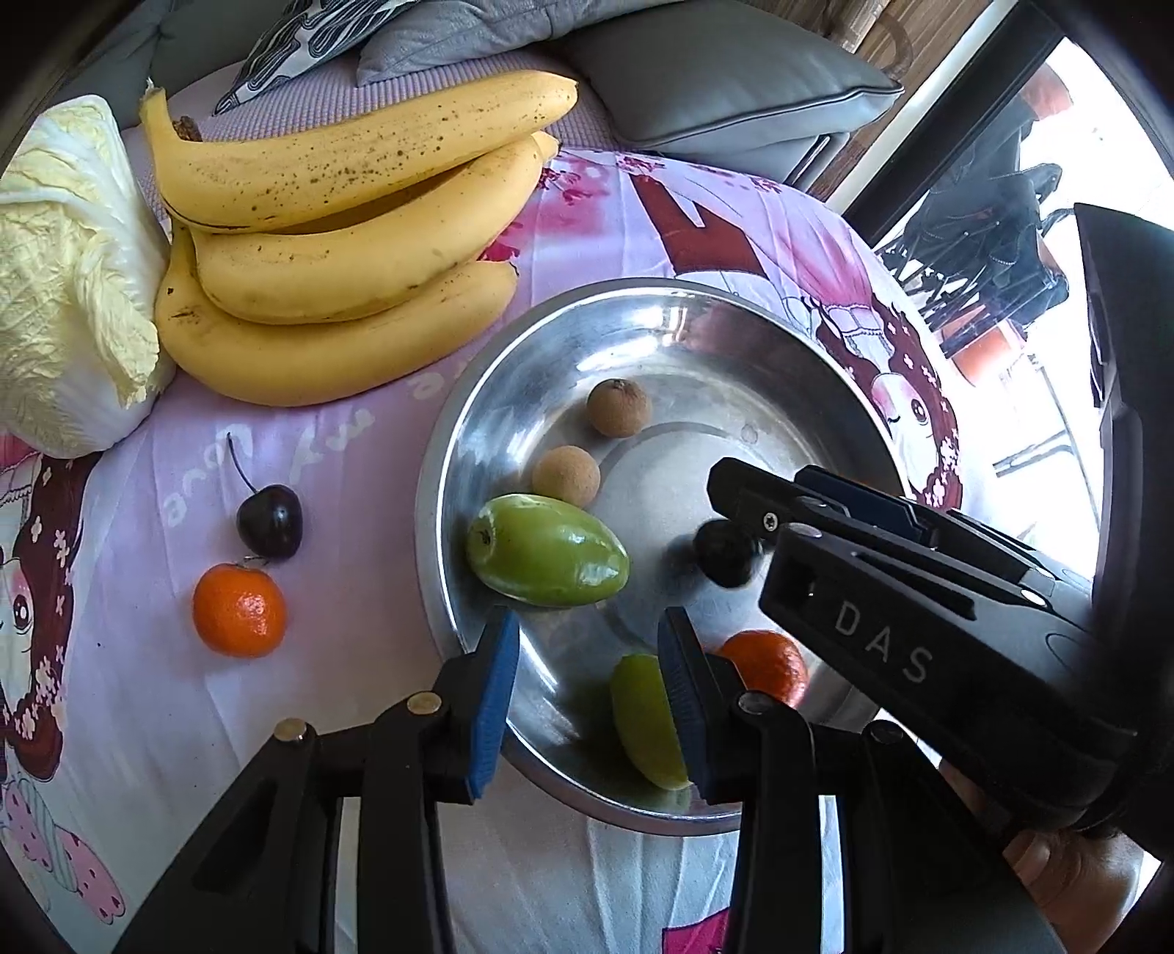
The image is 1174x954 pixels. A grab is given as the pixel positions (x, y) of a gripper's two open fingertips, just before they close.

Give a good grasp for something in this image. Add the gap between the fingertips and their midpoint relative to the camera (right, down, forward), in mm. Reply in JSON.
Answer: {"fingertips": [[567, 452], [653, 388]], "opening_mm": 54, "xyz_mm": [12, -38, 192]}

